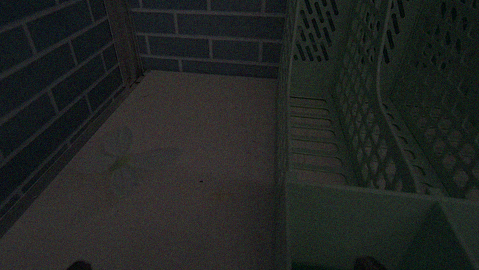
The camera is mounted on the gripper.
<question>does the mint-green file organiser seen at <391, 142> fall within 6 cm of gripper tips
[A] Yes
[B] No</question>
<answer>B</answer>
